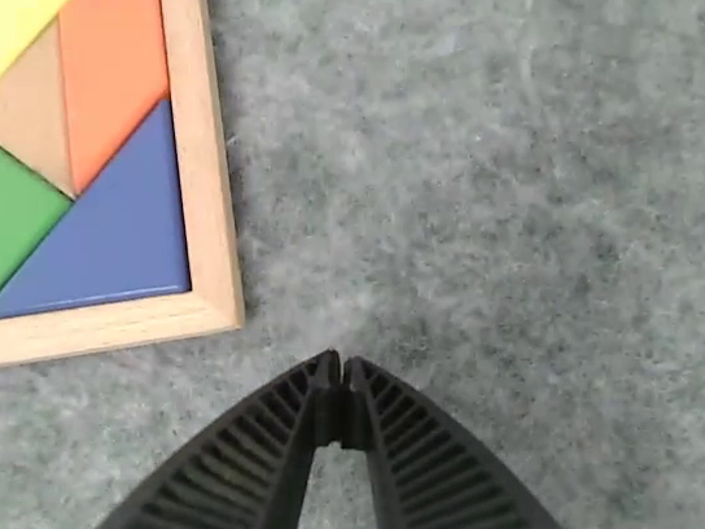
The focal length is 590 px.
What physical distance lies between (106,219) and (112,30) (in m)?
0.048

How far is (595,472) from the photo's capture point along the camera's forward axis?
13.2 cm

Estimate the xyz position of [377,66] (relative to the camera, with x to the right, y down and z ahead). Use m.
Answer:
(0.007, -0.051, 0.152)

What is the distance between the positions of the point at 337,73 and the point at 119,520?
11.4 centimetres

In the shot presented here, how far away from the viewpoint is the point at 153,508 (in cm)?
8.6

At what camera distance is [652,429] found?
0.439 feet

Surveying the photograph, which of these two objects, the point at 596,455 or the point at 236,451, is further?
the point at 596,455

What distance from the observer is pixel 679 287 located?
0.458 ft

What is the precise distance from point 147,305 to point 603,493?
0.114 metres

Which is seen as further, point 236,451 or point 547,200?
point 547,200

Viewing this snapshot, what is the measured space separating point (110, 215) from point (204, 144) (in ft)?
0.095

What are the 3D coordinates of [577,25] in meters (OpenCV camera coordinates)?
(0.058, -0.061, 0.151)

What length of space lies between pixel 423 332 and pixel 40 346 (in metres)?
0.091

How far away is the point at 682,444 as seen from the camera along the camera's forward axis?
13.4cm

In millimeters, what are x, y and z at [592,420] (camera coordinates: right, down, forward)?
(55, 36, 134)

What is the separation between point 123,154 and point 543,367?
0.114m

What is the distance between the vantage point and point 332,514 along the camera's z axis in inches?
5.26

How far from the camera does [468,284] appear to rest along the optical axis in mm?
142

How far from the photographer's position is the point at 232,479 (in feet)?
0.299

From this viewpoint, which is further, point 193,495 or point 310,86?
point 310,86

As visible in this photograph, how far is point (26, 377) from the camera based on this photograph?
0.473 feet
